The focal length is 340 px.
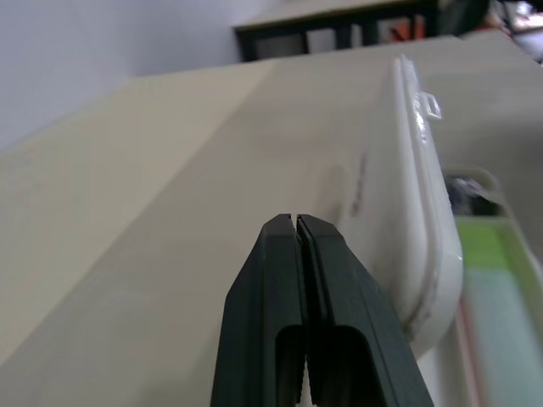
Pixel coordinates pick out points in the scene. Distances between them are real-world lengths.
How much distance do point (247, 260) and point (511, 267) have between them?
171mm

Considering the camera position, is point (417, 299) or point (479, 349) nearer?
point (417, 299)

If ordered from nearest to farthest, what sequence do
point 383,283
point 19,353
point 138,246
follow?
point 383,283 → point 19,353 → point 138,246

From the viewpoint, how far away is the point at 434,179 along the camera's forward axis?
102 mm

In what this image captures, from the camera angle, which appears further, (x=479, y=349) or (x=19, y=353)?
(x=19, y=353)

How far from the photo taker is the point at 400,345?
60 millimetres

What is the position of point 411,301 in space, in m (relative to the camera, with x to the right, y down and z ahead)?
(0.032, 0.022, 0.077)

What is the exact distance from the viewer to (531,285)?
0.169 m

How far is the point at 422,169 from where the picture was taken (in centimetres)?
10.6

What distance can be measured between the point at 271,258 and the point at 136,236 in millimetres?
255

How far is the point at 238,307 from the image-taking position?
0.213 ft

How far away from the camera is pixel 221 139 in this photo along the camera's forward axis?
1.419ft

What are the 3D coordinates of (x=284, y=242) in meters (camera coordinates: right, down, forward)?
(0.003, 0.008, 0.077)

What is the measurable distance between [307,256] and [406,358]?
0.093 ft

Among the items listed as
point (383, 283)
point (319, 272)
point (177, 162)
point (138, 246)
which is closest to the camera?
point (319, 272)

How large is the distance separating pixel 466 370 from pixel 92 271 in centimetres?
26.3

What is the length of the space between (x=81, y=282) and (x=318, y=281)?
253 millimetres

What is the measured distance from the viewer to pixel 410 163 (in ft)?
0.366

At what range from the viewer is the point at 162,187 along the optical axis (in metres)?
0.359

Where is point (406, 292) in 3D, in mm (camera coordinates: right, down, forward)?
(32, 20, 78)

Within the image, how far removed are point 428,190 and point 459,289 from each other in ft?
0.104

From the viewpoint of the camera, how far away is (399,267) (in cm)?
8.3

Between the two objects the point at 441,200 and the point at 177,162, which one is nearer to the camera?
the point at 441,200
